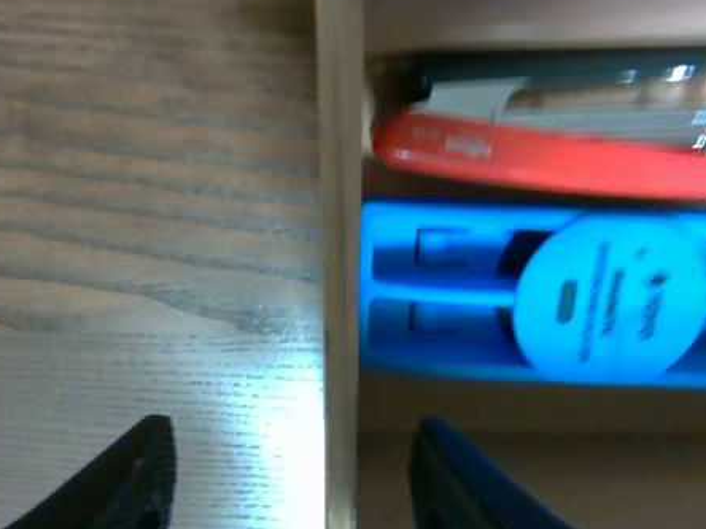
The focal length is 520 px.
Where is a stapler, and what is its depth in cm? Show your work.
Location: (643, 150)
Opposite edges: (562, 190), (566, 51)
Apparent size = √((566 − 562)² + (190 − 51)²) = 139 px
True size ≈ 3.9 cm
Depth = focal length × true size ÷ apparent size = 520 × 3.9 ÷ 139 = 14.6 cm
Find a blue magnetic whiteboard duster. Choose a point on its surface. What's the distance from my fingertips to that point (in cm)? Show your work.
Where the fingertips would meet: pixel (283, 443), depth ≈ 9.5 cm
Blue magnetic whiteboard duster: pixel (519, 293), depth ≈ 14.7 cm
Forward = object depth − fingertip depth = 14.7 − 9.5 = 5.2 cm
Right of the fingertips ≈ 6.7 cm
Down from the fingertips ≈ -2.5 cm
Total distance = √(forward² + right² + down²) = √(5.2² + 6.7² + (-2.5)²) = 8.8 cm
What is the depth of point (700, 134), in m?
0.142
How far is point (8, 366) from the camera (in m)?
0.191
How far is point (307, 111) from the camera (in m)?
0.163
